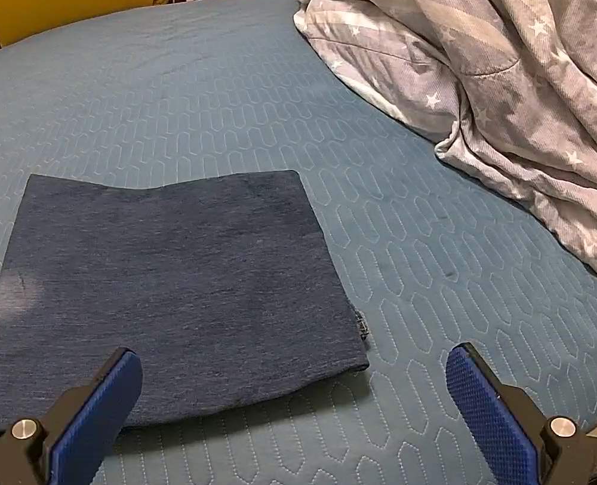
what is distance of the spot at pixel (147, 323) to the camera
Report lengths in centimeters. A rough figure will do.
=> 27 centimeters
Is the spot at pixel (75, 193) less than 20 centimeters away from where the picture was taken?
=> no
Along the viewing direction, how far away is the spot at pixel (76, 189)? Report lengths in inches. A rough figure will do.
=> 14 inches
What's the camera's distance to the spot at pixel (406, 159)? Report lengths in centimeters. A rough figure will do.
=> 50 centimeters
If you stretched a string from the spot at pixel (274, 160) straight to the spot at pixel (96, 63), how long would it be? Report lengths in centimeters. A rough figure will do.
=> 66 centimeters
